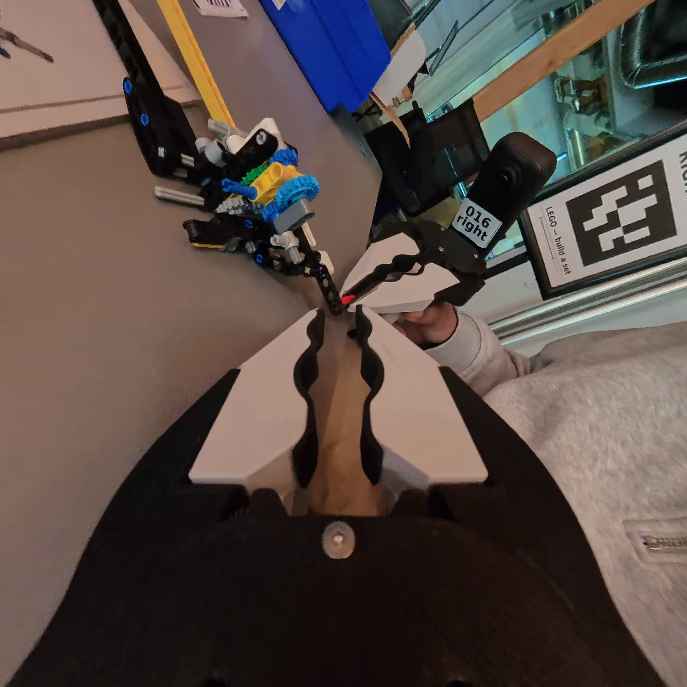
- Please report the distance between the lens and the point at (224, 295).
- around 14.8 centimeters
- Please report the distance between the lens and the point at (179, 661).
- around 3.8 centimeters
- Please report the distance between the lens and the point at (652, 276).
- around 228.9 centimeters
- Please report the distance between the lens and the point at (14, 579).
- around 6.8 centimeters
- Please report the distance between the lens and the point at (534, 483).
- around 6.3 centimeters
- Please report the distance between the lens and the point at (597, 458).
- around 20.4 centimeters
